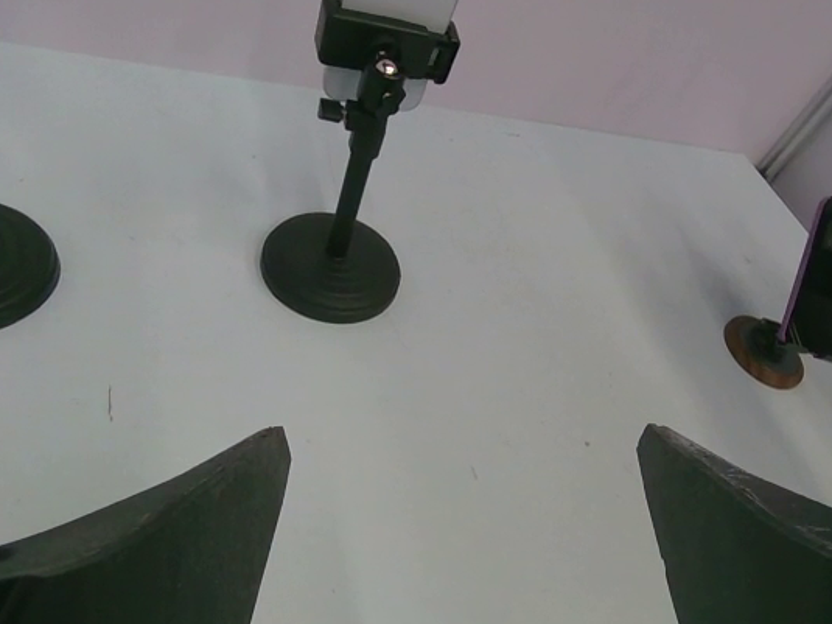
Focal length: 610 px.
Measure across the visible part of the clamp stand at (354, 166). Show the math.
Real span ≈ 21.0 cm
Edges: (317, 318), (391, 19)
Span in the image = √((391 - 317)² + (318 - 19)²) = 308 px
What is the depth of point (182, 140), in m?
0.530
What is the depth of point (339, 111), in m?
0.389
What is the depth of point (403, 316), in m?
0.496
